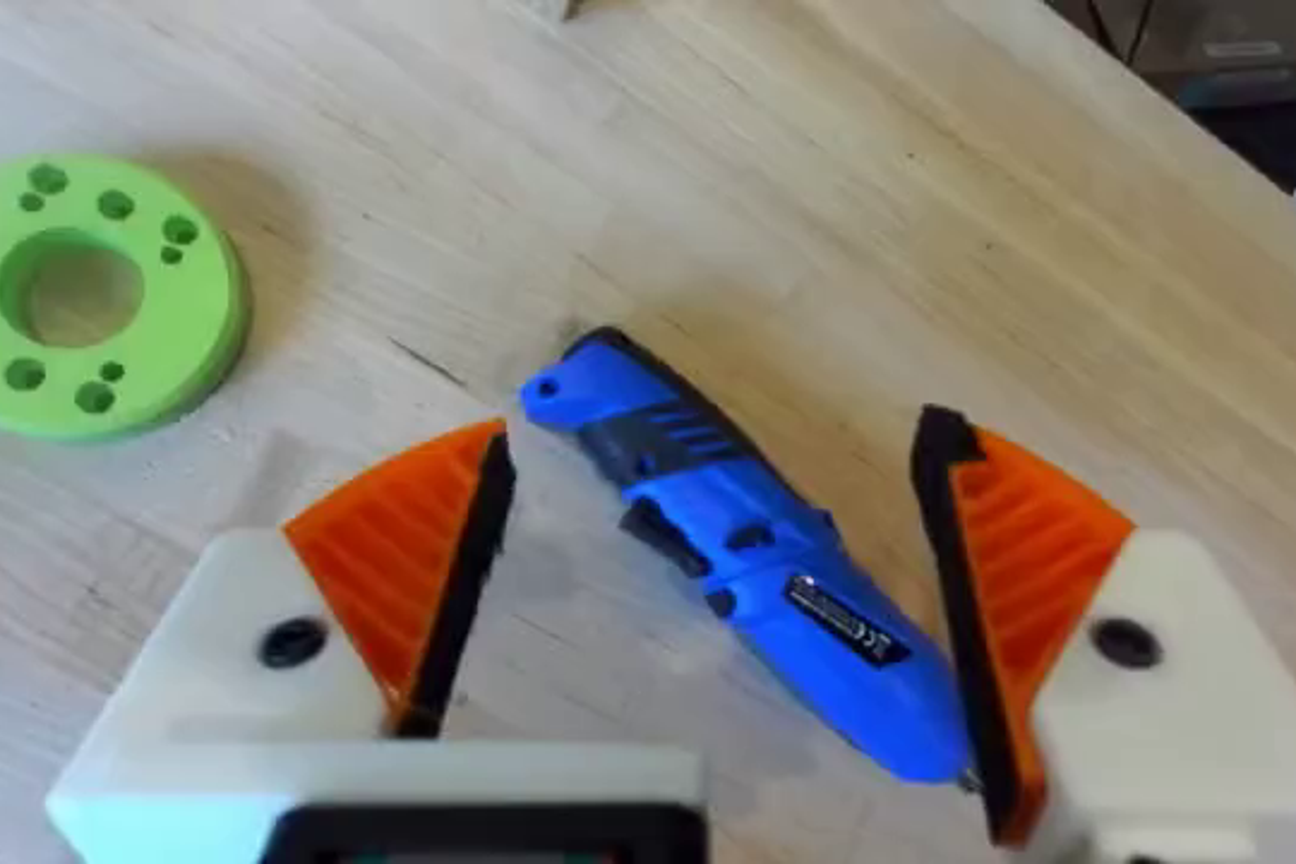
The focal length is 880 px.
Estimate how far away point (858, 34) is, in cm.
41.8
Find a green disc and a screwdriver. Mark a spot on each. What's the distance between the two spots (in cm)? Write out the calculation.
Green disc: pixel (78, 296), depth: about 28.8 cm
Screwdriver: pixel (740, 577), depth: about 30.0 cm
Offset in the image plane: about 23.7 cm
Depth offset = 30.0 - 28.8 = 1.2 cm
Distance = sqrt(offset in the image plane^2 + depth offset^2) = sqrt(23.7^2 + 1.2^2) = 23.7 cm
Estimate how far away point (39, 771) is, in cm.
25.9
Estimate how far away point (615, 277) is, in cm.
35.1
